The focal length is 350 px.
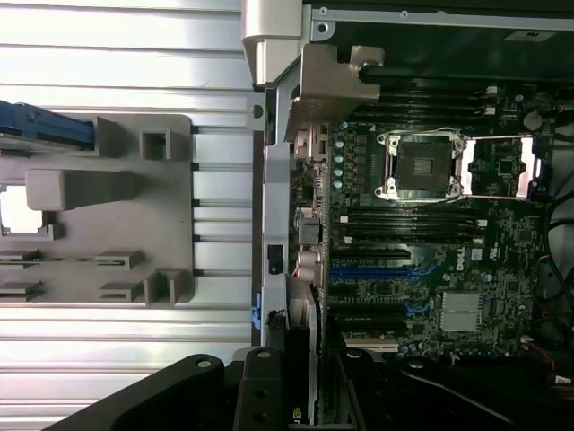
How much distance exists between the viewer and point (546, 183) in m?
0.380

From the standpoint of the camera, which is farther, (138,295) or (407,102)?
(138,295)

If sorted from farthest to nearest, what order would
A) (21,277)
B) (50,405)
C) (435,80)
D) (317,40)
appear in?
(50,405)
(21,277)
(435,80)
(317,40)

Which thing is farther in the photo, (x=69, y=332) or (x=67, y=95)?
(x=69, y=332)

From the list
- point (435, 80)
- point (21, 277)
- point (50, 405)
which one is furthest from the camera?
point (50, 405)

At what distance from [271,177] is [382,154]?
7.38 inches

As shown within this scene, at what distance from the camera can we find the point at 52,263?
37.7 centimetres

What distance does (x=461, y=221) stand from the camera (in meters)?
0.381

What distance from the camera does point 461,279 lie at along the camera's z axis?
1.285 ft

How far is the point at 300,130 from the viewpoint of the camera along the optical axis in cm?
14.9

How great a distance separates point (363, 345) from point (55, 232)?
1.169 ft

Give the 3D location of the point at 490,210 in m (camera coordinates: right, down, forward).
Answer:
(0.223, -0.010, 0.383)

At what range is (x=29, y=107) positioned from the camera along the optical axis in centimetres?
25.3

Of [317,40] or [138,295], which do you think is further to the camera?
[138,295]

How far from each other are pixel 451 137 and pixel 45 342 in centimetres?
51.2

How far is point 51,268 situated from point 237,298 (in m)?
0.208

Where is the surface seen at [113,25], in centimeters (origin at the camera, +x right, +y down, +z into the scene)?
(-18.2, -20.4, 36.8)

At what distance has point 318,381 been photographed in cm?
12.5

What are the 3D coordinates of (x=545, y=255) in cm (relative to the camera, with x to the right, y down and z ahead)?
(28.7, 4.0, 38.6)

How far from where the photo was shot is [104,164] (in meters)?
0.378

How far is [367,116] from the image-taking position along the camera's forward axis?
0.366m

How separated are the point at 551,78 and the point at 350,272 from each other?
0.287 metres

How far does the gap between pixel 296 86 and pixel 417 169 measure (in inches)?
7.88
